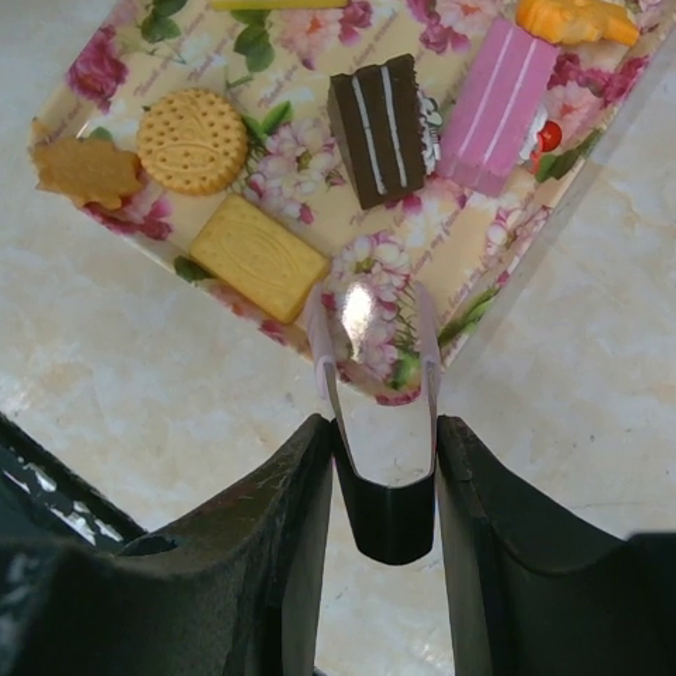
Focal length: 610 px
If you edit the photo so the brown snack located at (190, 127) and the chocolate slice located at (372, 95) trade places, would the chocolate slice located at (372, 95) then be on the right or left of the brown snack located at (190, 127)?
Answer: left
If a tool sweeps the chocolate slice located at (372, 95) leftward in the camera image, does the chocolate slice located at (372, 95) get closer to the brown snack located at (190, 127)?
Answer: yes
